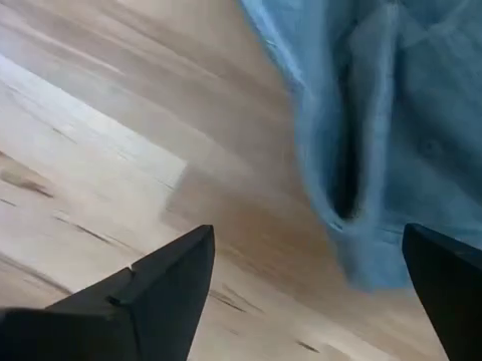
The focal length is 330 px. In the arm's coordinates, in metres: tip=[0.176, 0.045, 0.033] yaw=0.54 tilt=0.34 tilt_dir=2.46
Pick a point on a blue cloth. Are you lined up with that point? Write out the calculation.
Blue cloth: pixel (444, 86)
Spot straight below the gripper: (318, 215)
Error right in the image ≈ 0.051 m
Error up in the image ≈ 0.057 m
Image right, in the arm's axes = (cos(yaw), sin(yaw)) = (cos(0.54), sin(0.54)) = (0.858, 0.514)
Image up, in the arm's axes = (-sin(yaw), cos(yaw)) = (-0.514, 0.858)
Move = error right × image right + error up × image up = 0.051 × (0.858, 0.514) + 0.057 × (-0.514, 0.858) = (0.014, 0.075) m
Goal = tip + move = (0.176, 0.045) + (0.014, 0.075) = (0.190, 0.120) m
Distance to move = √(0.014² + 0.075²) = 0.076 m
Lined up (within 0.02 m)? 0.076 ≥ 0.02, so no
